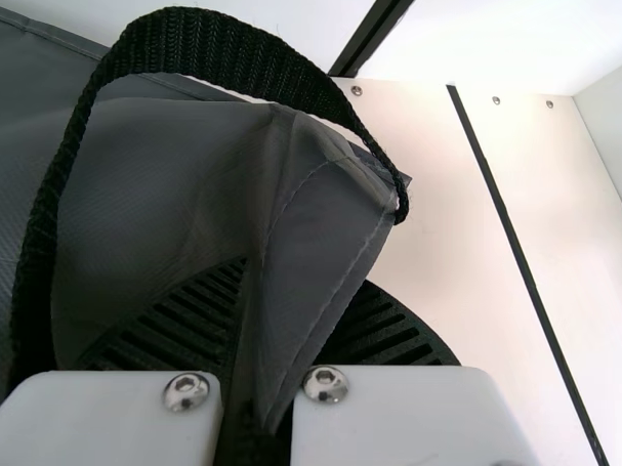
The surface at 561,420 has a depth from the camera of 17.2in.
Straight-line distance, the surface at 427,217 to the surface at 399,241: 2.1in.
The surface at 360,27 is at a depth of 15.4in.
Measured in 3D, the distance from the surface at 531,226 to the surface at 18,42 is 22.1in.
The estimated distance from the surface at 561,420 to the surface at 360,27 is 18.4in.
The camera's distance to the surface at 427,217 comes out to 17.4in.
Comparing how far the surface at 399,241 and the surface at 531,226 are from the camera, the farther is the surface at 531,226.
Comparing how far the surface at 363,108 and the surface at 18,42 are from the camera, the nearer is the surface at 18,42.
